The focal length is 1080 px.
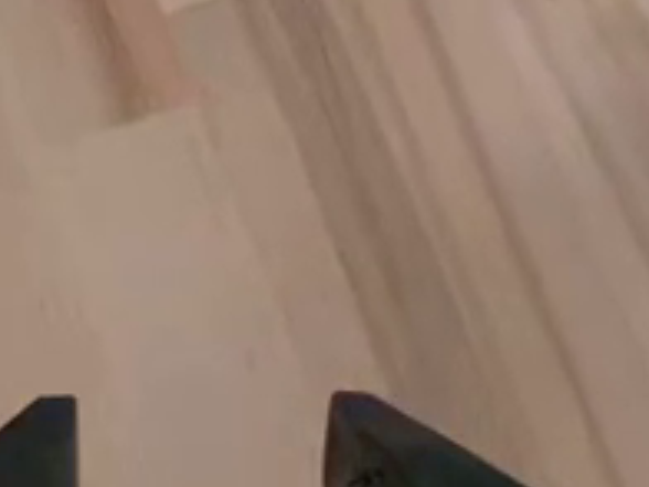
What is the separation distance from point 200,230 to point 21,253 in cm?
4.8

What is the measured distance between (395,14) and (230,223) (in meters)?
0.08

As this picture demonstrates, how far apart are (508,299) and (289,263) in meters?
0.06

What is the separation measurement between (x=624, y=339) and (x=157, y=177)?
13.8 cm

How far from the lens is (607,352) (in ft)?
1.04

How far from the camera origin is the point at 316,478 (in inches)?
11.17

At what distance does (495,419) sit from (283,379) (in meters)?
0.06

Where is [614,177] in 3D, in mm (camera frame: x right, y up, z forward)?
(80, 19, 328)

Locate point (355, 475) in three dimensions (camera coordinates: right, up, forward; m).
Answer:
(0.002, -0.021, 0.098)

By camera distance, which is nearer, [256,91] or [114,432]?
[114,432]

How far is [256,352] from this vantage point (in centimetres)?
28.5

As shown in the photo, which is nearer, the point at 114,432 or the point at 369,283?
the point at 114,432

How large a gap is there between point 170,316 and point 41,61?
0.08 metres

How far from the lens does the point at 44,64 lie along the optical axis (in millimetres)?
283

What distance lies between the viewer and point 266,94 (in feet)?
0.99

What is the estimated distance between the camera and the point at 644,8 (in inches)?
13.50

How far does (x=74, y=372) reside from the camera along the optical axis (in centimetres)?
26.9

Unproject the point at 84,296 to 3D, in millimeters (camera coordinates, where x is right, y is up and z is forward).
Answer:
(-63, -14, 274)

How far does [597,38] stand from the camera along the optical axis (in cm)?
33.6

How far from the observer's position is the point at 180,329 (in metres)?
0.28
